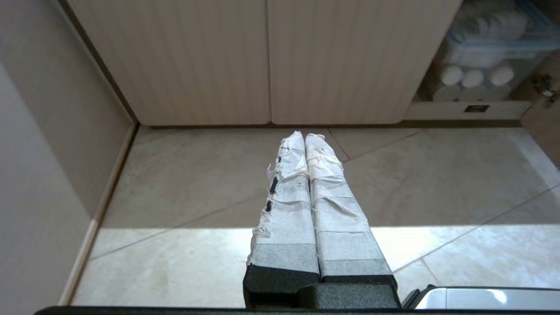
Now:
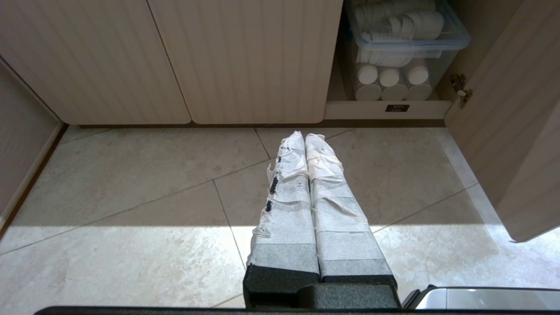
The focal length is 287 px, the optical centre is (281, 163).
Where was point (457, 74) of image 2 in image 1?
[540, 74]
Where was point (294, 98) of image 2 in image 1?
[380, 99]
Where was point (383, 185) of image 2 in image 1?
[467, 185]
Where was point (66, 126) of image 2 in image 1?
[138, 126]
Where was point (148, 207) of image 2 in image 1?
[237, 209]
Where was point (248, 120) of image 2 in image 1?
[327, 121]
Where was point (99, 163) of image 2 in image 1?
[178, 164]
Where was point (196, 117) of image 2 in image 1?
[276, 117]
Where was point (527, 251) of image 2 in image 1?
out of view
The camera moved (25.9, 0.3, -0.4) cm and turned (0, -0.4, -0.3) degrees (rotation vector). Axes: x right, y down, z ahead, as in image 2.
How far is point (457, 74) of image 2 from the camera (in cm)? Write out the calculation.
In image 1: (540, 74)
Lens distortion: small
With the camera's turn undone = (540, 74) rotated by (0, 0.4, 0.3) degrees = (544, 75)
Disparity in x = 544 - 457 = 87 px
Pixels from centre = 544 - 281 = 263 px
Depth = (focal length × move right - pixels from centre × move ahead) / disparity = (287 × 25.9 - 263 × (-0.4)) / 87 = (7433.3 - (-105.2)) / 87 = 7538.5 / 87 = 86.6 cm
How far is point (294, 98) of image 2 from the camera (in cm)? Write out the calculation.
In image 1: (380, 99)
Lens distortion: small
With the camera's turn undone = (380, 99) rotated by (0, 0.4, 0.3) degrees = (383, 99)
Disparity in x = 383 - 294 = 89 px
Pixels from centre = 383 - 281 = 102 px
Depth = (focal length × move right - pixels from centre × move ahead) / disparity = (287 × 25.9 - 102 × (-0.4)) / 89 = (7433.3 - (-40.8)) / 89 = 7474.1 / 89 = 84.0 cm
